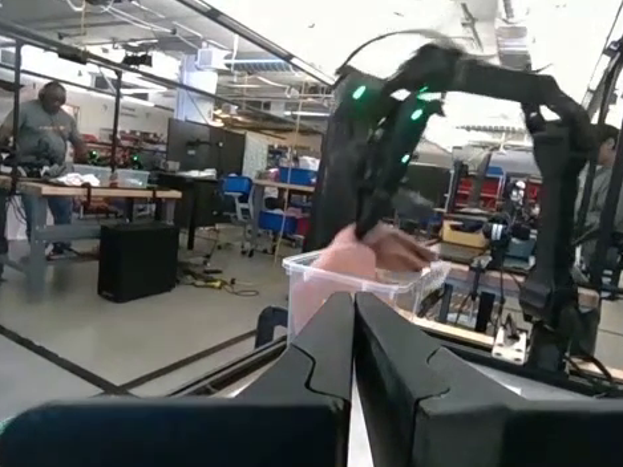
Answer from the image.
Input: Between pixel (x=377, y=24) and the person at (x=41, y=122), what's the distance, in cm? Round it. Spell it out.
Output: Three hundred thirty-eight centimetres
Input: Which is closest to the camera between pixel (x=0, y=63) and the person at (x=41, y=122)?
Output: The person at (x=41, y=122)
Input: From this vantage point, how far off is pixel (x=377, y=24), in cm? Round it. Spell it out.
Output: Four hundred forty-two centimetres
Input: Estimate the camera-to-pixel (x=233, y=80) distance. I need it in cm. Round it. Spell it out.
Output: Five hundred seventy-six centimetres
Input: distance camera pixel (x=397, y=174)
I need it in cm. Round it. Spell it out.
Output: Fifty-nine centimetres
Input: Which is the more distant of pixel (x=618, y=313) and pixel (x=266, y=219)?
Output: Pixel (x=266, y=219)
